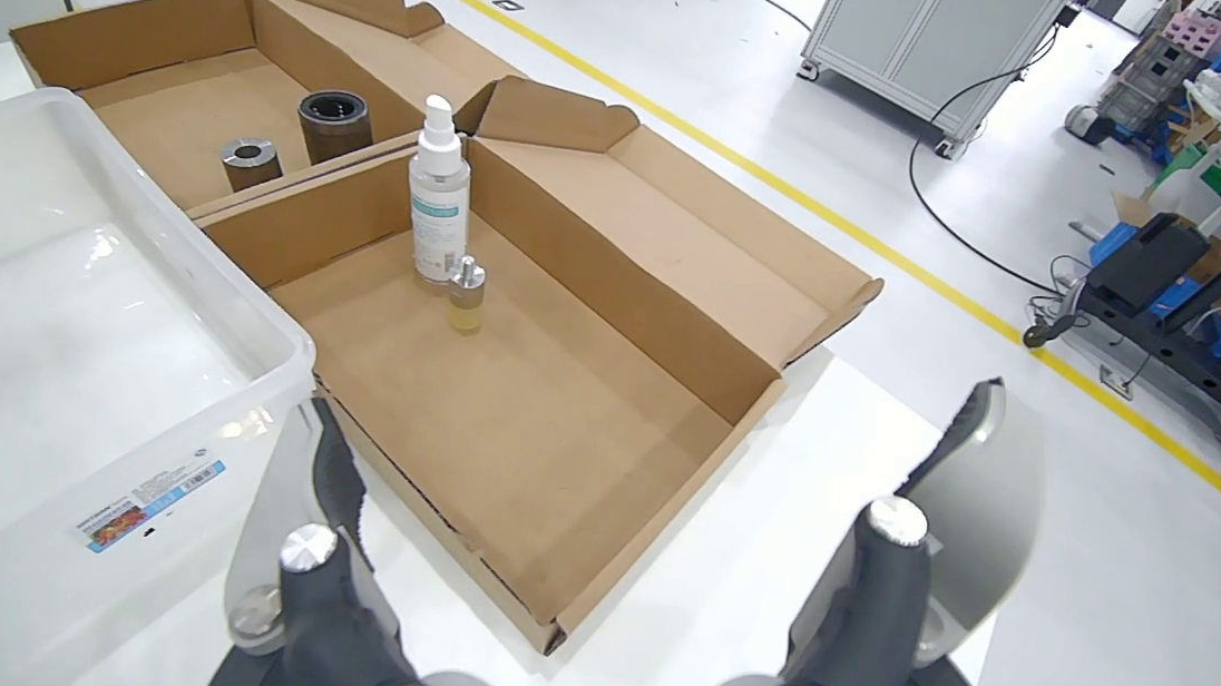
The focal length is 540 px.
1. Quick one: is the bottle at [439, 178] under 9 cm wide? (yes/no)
Yes
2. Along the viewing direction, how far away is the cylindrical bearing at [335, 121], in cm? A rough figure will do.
40 cm
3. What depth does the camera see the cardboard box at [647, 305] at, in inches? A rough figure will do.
16 in
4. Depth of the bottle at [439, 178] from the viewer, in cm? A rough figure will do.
35 cm
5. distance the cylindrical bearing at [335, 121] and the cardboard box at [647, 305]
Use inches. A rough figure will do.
11 in
